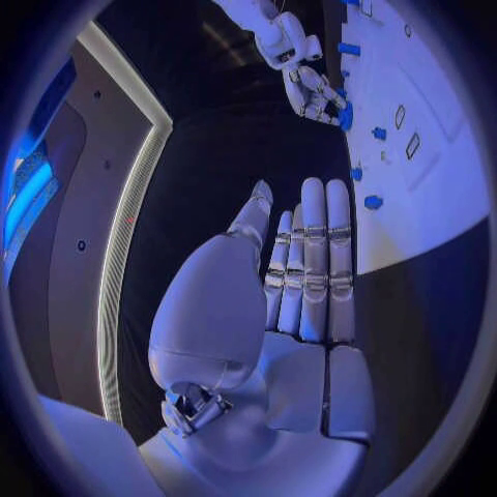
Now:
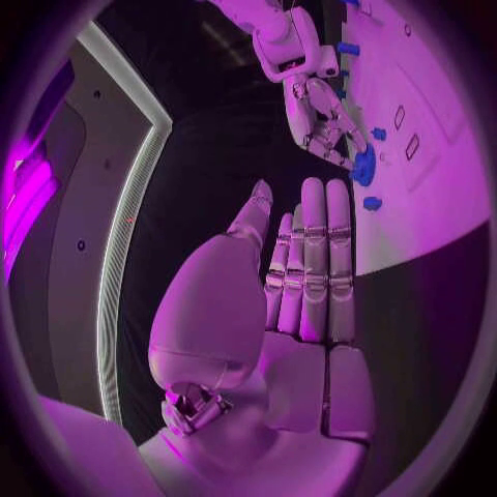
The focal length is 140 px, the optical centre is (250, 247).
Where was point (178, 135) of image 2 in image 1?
[179, 135]
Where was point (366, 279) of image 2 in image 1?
[366, 278]
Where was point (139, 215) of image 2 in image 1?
[139, 217]
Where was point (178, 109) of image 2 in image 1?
[178, 109]
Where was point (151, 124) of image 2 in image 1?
[152, 124]
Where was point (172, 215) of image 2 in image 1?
[172, 216]
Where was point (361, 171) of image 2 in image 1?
moved
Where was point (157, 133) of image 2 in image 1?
[158, 133]
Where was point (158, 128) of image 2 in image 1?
[159, 129]
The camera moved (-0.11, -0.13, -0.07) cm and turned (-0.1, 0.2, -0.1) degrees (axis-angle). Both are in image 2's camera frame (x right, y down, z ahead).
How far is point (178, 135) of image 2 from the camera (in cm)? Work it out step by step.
In image 1: (179, 135)
Lens distortion: too large to triangulate
Estimated depth ≈ 132.3 cm
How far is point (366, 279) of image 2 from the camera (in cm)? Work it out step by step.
In image 1: (366, 278)
Lens distortion: too large to triangulate
Estimated depth ≈ 19.1 cm
